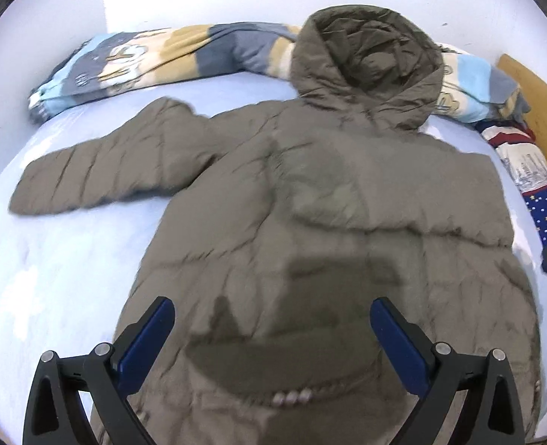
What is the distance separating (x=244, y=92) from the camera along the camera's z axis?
419 millimetres

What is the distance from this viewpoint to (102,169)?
24.0 centimetres

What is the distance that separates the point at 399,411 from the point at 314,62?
45.2 centimetres

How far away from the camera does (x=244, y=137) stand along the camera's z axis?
27.2cm

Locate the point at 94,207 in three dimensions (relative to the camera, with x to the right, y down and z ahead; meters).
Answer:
(-0.225, -0.022, 0.226)

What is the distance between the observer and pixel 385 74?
349mm

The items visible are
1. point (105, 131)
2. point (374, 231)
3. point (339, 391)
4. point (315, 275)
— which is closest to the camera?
point (339, 391)

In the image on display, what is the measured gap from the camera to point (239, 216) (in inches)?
7.57

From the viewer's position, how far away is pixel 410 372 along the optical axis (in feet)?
0.20

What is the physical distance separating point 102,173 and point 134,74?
1.201 ft

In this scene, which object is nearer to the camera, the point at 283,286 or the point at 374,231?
the point at 283,286

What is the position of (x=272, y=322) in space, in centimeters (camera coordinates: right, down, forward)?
(-0.1, 6.7, 14.4)

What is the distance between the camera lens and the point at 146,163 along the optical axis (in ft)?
0.71

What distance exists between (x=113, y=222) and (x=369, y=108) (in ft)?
1.49

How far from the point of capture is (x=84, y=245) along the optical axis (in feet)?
0.64

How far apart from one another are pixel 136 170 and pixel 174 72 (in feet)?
1.22

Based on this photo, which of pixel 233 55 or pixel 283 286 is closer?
pixel 283 286

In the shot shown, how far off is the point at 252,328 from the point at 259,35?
56.2cm

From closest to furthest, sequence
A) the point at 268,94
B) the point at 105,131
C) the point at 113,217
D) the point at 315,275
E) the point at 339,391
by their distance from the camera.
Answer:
the point at 339,391, the point at 315,275, the point at 113,217, the point at 105,131, the point at 268,94

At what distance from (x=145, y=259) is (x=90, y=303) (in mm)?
85

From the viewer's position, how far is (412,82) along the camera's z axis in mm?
327

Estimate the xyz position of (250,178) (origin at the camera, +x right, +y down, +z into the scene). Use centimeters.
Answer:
(-2.2, -4.2, 22.0)

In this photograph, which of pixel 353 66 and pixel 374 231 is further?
pixel 353 66
